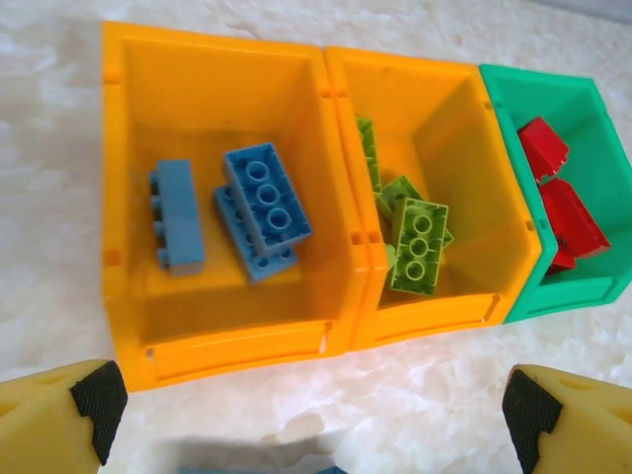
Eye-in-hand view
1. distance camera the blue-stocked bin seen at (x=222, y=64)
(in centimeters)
Depth: 22.3 centimetres.
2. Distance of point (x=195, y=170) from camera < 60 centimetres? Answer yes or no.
Yes.
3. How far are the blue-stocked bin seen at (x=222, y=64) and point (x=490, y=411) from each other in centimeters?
Approximately 29.6 centimetres.
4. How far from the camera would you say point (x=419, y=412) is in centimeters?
Approximately 26.4 centimetres.
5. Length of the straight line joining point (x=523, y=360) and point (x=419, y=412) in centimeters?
It comes to 10.5 centimetres.
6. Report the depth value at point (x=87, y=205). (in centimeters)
Somewhere near 23.7 centimetres.
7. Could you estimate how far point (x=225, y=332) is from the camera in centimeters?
The camera is 19.9 centimetres from point (x=225, y=332).
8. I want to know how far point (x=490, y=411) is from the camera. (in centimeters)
28.1 centimetres or so.
